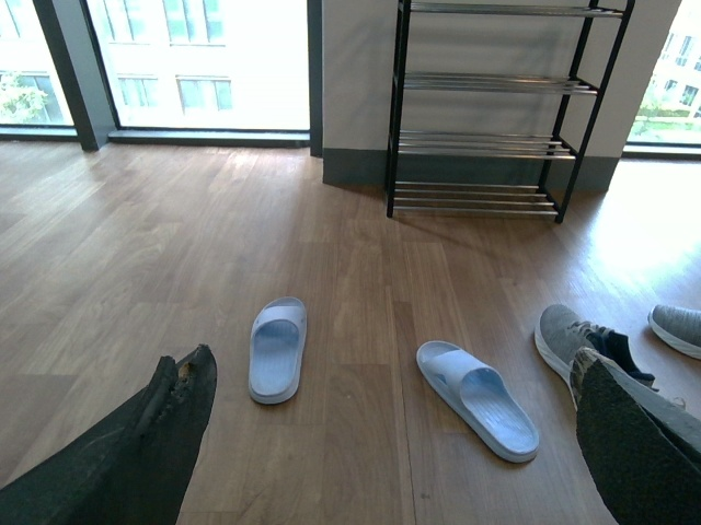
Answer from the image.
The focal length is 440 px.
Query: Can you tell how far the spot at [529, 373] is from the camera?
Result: 757 millimeters
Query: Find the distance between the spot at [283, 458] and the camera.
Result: 621 millimeters
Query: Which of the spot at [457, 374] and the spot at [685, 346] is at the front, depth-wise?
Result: the spot at [457, 374]
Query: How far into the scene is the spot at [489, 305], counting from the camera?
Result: 899 millimeters
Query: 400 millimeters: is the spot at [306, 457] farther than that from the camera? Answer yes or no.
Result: yes
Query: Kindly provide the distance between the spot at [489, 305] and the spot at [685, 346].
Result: 364 millimeters
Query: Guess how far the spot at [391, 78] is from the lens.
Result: 1276 millimeters
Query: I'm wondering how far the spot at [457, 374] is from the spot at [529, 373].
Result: 165 millimeters
